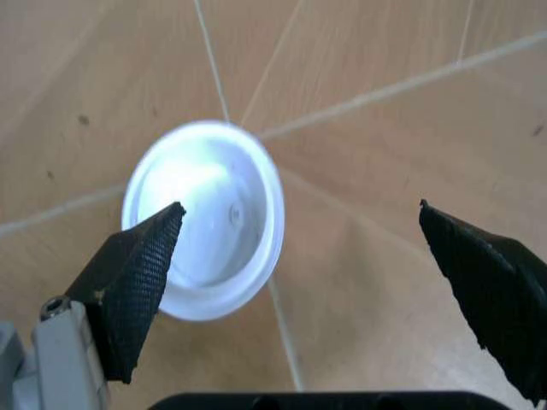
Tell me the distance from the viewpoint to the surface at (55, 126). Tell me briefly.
In this image, the depth of the surface at (55, 126) is roughly 8.3 in.
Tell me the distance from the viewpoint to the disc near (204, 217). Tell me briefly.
In this image, the depth of the disc near (204, 217) is roughly 7.4 in.
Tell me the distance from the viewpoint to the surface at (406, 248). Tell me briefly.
In this image, the depth of the surface at (406, 248) is roughly 7.9 in.
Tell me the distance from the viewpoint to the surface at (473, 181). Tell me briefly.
In this image, the depth of the surface at (473, 181) is roughly 8.7 in.
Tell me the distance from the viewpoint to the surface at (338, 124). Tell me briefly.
In this image, the depth of the surface at (338, 124) is roughly 9.0 in.
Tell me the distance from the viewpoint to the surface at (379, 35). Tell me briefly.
In this image, the depth of the surface at (379, 35) is roughly 10.2 in.
